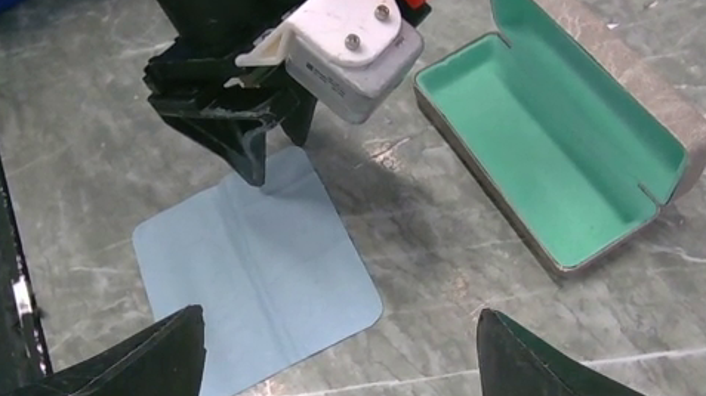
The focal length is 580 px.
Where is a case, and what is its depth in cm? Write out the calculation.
Location: (576, 138)
Edge pixels: (469, 44), (654, 218)
Size in the image = sqrt((654 - 469)^2 + (218 - 44)^2) = 254 px
Physical size: about 15.9 cm
Distance from the camera = focal length * physical size / size in the image = 580 * 15.9 / 254 = 36.3 cm
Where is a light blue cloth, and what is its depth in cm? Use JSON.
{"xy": [267, 256], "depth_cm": 37.1}
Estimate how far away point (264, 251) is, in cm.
37.2
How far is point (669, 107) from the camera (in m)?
0.259
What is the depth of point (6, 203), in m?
0.432
